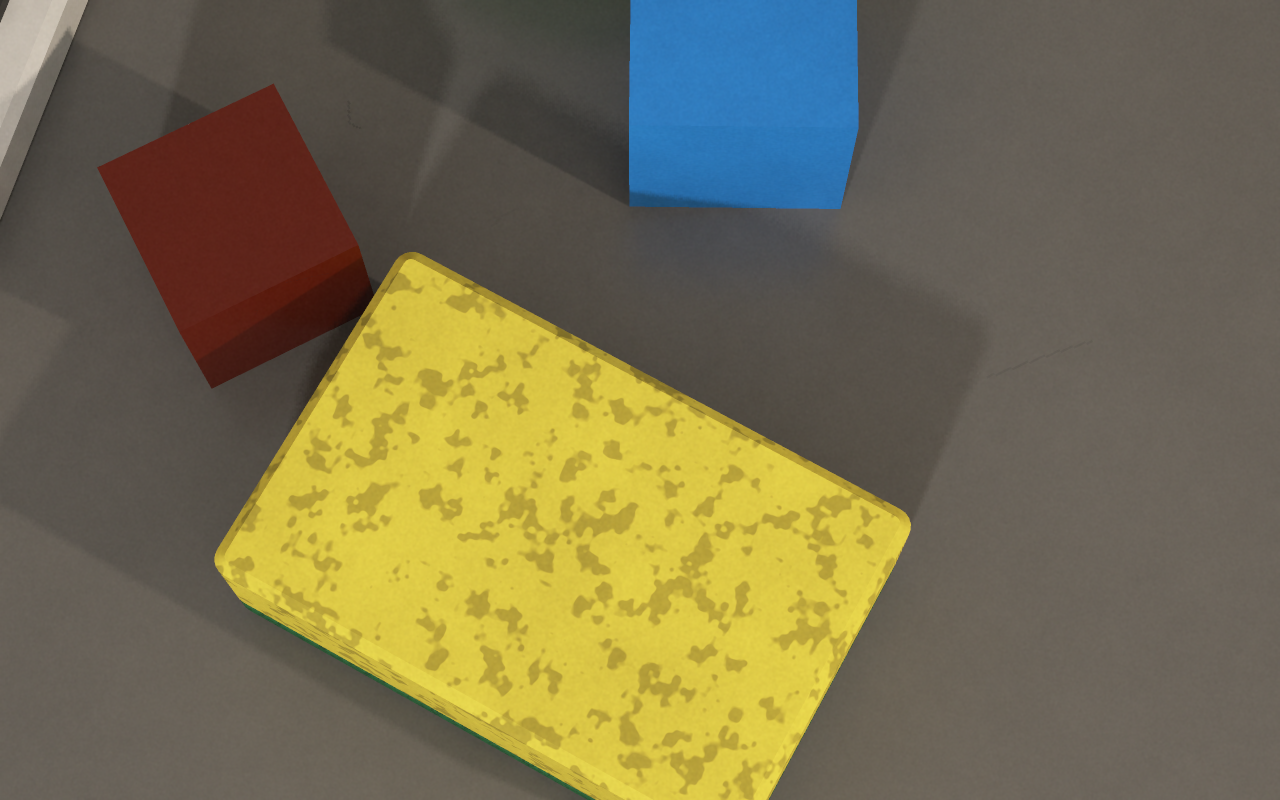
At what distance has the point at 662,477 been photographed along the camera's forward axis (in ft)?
1.372

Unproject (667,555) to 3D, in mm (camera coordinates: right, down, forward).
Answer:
(5, 26, 414)

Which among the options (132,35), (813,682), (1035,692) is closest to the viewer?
(813,682)

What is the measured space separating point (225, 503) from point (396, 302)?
0.054 metres

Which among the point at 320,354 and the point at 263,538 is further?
the point at 320,354

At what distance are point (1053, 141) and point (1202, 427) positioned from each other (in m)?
0.061

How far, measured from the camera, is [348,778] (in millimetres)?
436

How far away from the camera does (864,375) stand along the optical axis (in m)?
0.457

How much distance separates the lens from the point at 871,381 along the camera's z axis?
17.99 inches

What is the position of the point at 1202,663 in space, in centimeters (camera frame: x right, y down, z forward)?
(10.0, 4.7, 44.2)

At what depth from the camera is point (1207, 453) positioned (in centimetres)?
45.3

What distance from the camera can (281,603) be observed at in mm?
414

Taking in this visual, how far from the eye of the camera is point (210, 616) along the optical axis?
44.4 cm

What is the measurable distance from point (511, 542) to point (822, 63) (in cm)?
9.9

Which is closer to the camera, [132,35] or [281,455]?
[281,455]

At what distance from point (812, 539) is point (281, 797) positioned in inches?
4.10

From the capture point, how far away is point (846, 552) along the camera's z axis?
1.360ft
